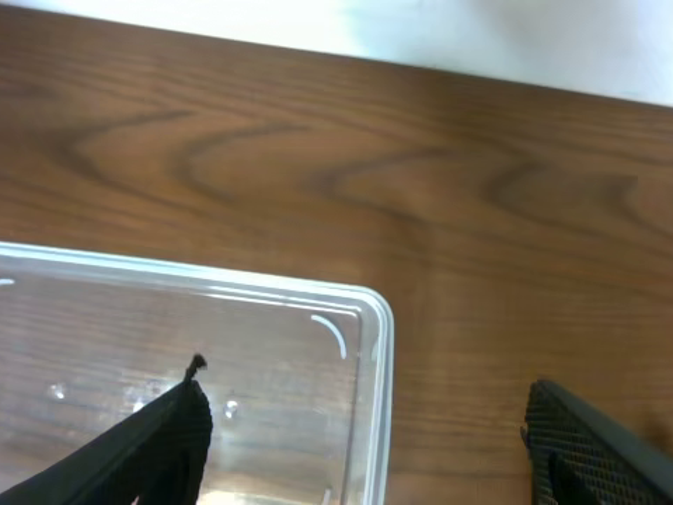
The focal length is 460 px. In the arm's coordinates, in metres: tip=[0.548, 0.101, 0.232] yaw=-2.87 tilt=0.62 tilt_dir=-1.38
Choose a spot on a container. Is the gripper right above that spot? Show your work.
Container: pixel (65, 331)
Going straight down, the gripper lands at: (347, 360)
Error right in the image ~ -0.203 m
Error up in the image ~ 0.018 m
Image right, in the arm's axes = (cos(yaw), sin(yaw)) = (cos(-2.87), sin(-2.87)) = (-0.963, -0.268)
Image up, in the arm's axes = (-sin(yaw), cos(yaw)) = (0.268, -0.963)
Move = error right * image right + error up * image up = -0.203 * (-0.963, -0.268) + 0.018 * (0.268, -0.963) = (0.200, 0.037) m
Goal = tip + move = (0.548, 0.101) + (0.200, 0.037) = (0.748, 0.138) m
Distance to move = sqrt(0.200**2 + 0.037**2) = 0.203 m
Lined up (within 0.02 m)? 0.203 >= 0.02, so no
